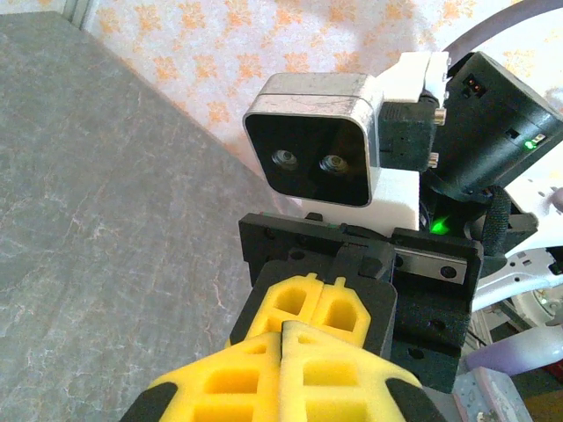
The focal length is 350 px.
please estimate depth for point (x=106, y=82) -> 63.6 centimeters.
Which is nearest the camera out of point (x=211, y=189) and point (x=330, y=346)? -> Point (x=330, y=346).
What's the distance from my viewpoint to point (x=54, y=201)? -> 43.3 centimeters.
distance point (x=330, y=346) and point (x=243, y=150) -> 72.9 centimeters.
Please report the distance between the lens and point (x=357, y=49). -> 61.6 centimeters.
